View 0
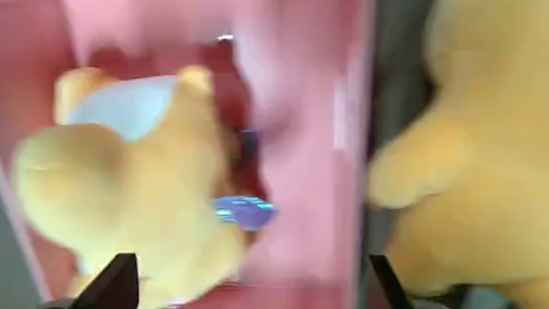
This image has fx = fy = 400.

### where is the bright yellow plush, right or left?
Left.

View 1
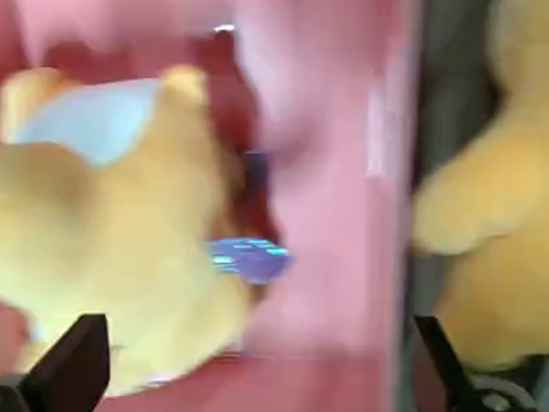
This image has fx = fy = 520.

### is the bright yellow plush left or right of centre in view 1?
Left.

